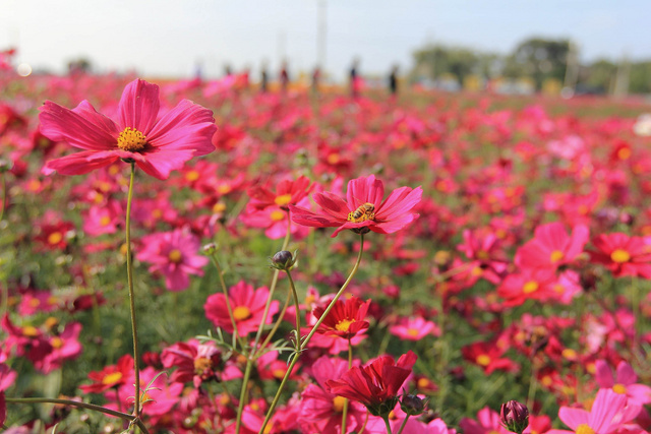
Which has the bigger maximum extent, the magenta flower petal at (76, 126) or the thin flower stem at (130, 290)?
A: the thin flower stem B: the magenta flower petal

A

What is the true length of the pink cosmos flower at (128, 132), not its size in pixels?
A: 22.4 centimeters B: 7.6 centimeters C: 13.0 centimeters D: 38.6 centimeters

B

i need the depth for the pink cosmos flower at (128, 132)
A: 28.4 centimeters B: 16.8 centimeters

A

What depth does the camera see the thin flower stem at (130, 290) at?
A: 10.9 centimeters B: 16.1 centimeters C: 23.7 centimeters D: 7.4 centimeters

C

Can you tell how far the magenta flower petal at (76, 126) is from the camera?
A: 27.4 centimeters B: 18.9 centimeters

A

